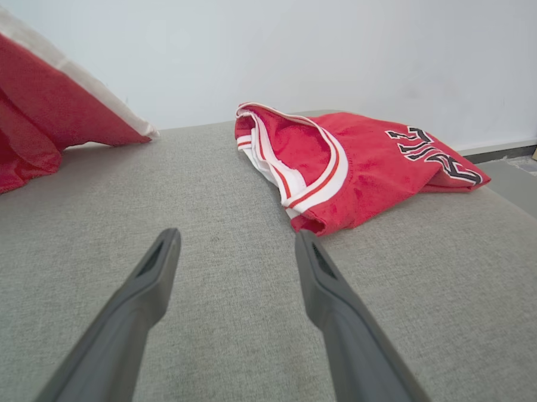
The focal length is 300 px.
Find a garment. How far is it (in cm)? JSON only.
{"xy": [346, 162], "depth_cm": 25.1}
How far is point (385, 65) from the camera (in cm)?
72.1
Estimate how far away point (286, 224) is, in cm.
23.4
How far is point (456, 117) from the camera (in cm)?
84.1
